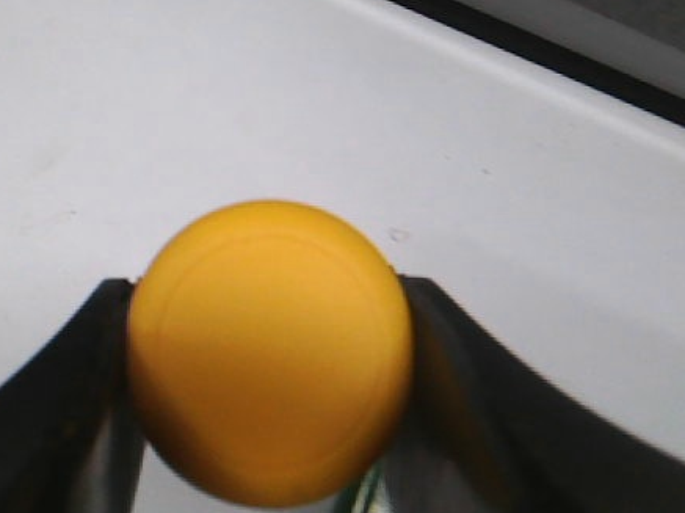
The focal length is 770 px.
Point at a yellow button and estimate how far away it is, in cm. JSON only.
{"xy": [270, 323], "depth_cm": 10.3}
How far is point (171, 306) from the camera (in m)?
0.104
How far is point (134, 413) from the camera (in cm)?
10.6
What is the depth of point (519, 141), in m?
0.381
